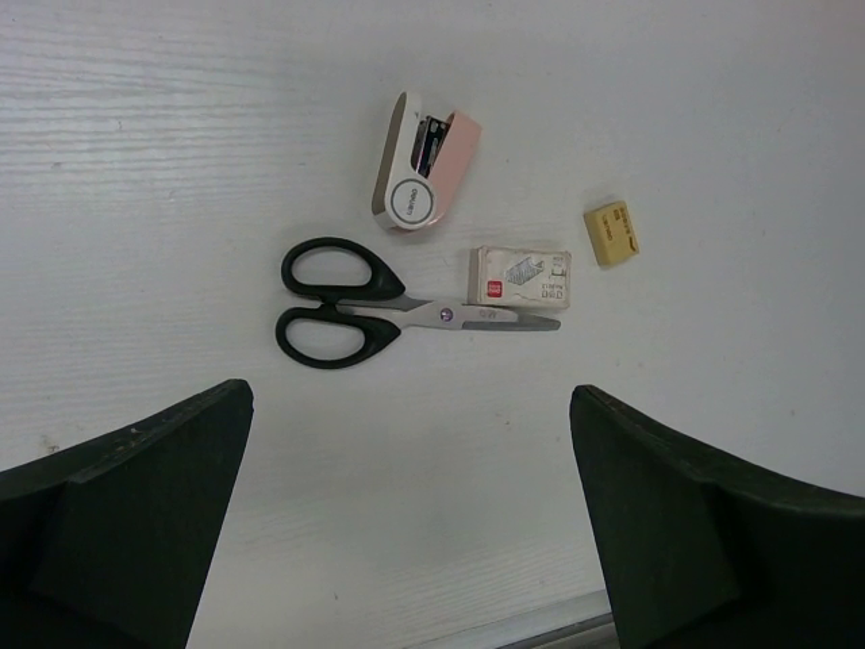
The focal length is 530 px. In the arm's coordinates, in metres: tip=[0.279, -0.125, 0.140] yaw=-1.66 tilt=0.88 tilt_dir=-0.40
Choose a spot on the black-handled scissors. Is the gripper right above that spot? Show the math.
Black-handled scissors: pixel (376, 307)
Where the gripper would land: (332, 351)
Error right in the picture ≈ 0.021 m
Error up in the picture ≈ 0.023 m
Picture right, in the arm's axes = (cos(yaw), sin(yaw)) = (cos(-1.66), sin(-1.66)) = (-0.089, -0.996)
Picture up, in the arm's axes = (-sin(yaw), cos(yaw)) = (0.996, -0.089)
Move = error right × picture right + error up × picture up = 0.021 × (-0.089, -0.996) + 0.023 × (0.996, -0.089) = (0.021, -0.023) m
New position = tip + move = (0.279, -0.125) + (0.021, -0.023) = (0.300, -0.148) m
Distance to move = √(0.021² + (-0.023)²) = 0.031 m
Lined up (within 0.02 m)? 0.031 ≥ 0.02, so no
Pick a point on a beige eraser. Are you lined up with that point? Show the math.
Beige eraser: pixel (611, 230)
Where the gripper would land: (332, 351)
Error right in the picture ≈ 0.154 m
Error up in the picture ≈ 0.066 m
Picture right, in the arm's axes = (cos(yaw), sin(yaw)) = (cos(-1.66), sin(-1.66)) = (-0.089, -0.996)
Picture up, in the arm's axes = (-sin(yaw), cos(yaw)) = (0.996, -0.089)
Move = error right × picture right + error up × picture up = 0.154 × (-0.089, -0.996) + 0.066 × (0.996, -0.089) = (0.052, -0.159) m
New position = tip + move = (0.279, -0.125) + (0.052, -0.159) = (0.331, -0.284) m
Distance to move = √(0.052² + (-0.159)²) = 0.167 m
Lined up (within 0.02 m)? 0.167 ≥ 0.02, so no
